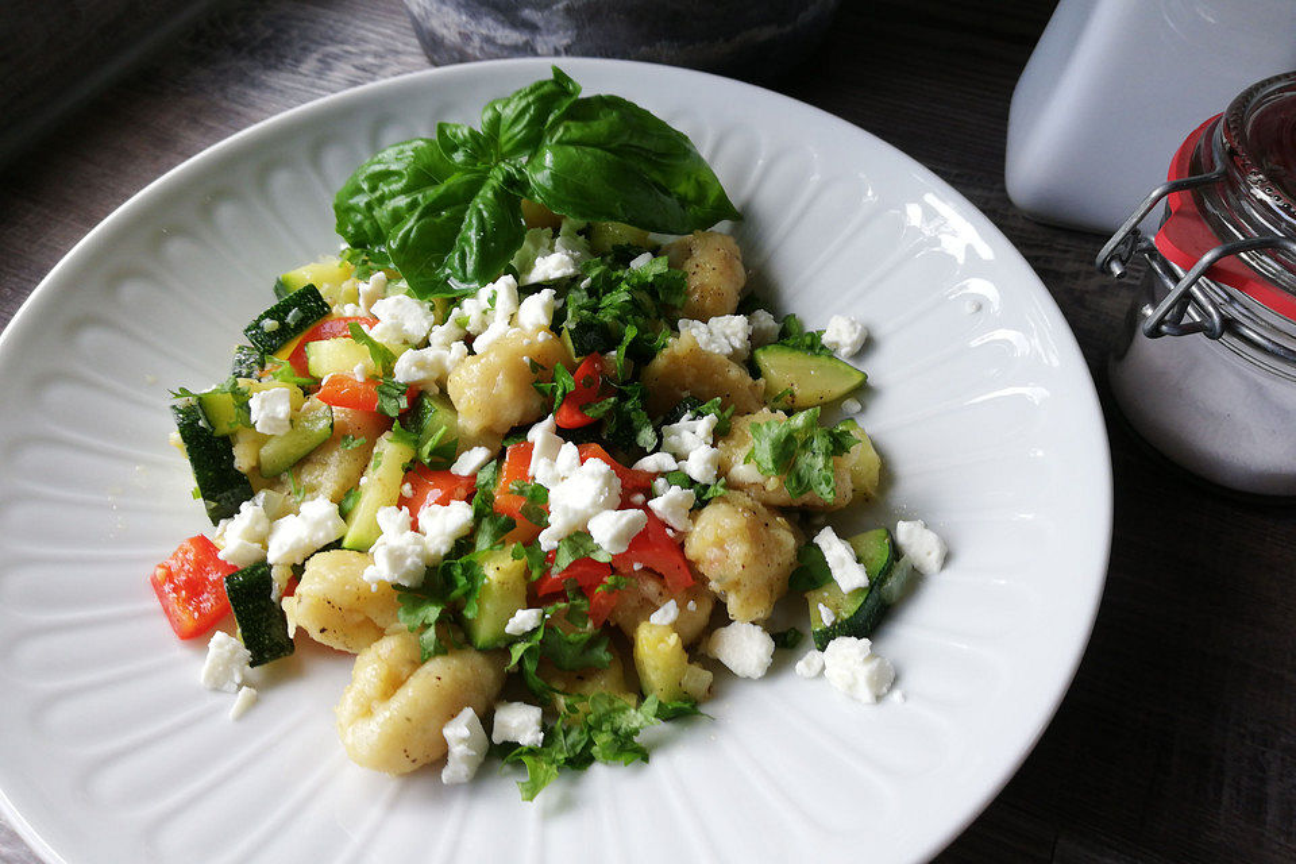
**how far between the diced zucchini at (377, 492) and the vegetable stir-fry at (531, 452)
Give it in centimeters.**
Roughly 3.8 centimeters.

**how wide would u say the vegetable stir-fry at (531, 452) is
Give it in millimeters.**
That'd be about 161 millimeters.

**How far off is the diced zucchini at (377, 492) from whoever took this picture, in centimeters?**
31.9 centimeters or so.

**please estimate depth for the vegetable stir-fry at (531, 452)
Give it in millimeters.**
323 millimeters or so.

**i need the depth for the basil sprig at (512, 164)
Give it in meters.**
It's 0.348 meters away.

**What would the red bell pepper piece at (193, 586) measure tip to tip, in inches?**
Probably 0.9 inches.

